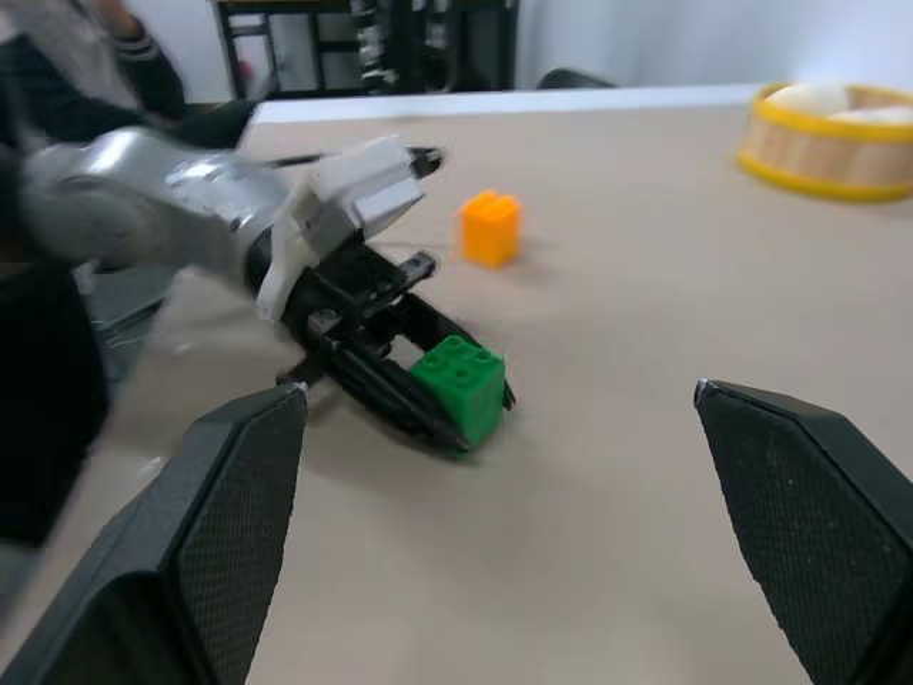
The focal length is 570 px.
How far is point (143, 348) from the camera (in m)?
0.306
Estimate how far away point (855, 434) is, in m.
0.072
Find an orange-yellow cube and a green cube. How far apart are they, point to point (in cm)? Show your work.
Orange-yellow cube: pixel (490, 217), depth ≈ 35.6 cm
Green cube: pixel (461, 371), depth ≈ 23.1 cm
Difference across the image ≈ 9.3 cm
Depth difference = 35.6 − 23.1 = 12.5 cm
Straight-line distance = √(difference across the image² + depth difference²) = √(9.3² + 12.5²) = 15.6 cm
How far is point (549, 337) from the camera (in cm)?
31.0
